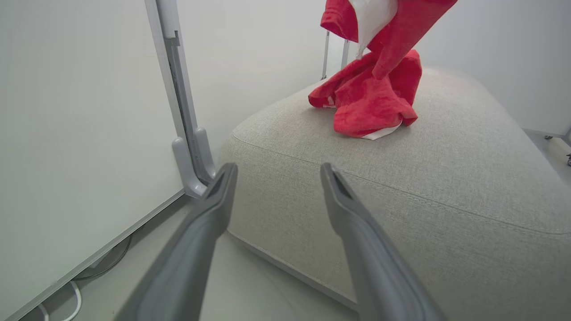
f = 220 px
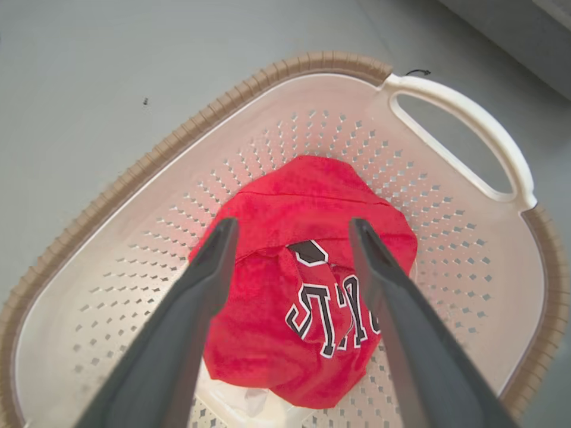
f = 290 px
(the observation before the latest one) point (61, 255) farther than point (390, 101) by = 104 mm
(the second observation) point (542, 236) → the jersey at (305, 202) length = 163 mm
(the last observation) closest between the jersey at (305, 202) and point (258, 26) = the jersey at (305, 202)
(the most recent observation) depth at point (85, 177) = 330 mm
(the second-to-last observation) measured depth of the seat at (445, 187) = 257 mm
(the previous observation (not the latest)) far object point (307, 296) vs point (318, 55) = point (318, 55)
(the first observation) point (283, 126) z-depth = 392 mm
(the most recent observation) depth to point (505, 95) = 330 mm
